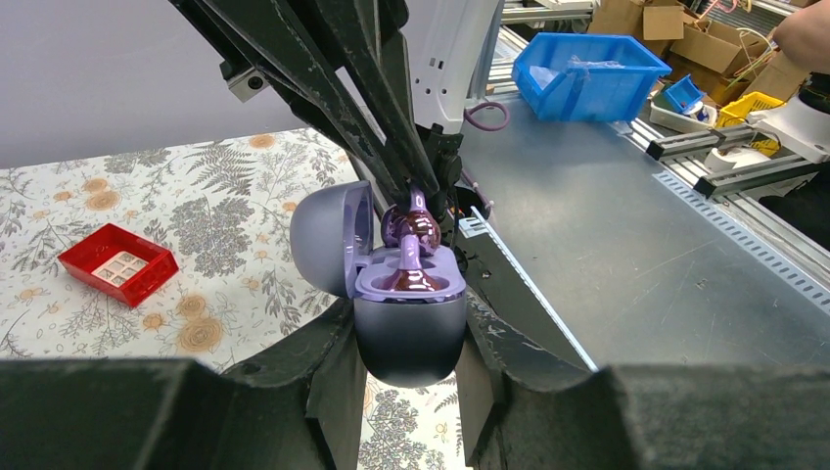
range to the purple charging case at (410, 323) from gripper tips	0.057 meters
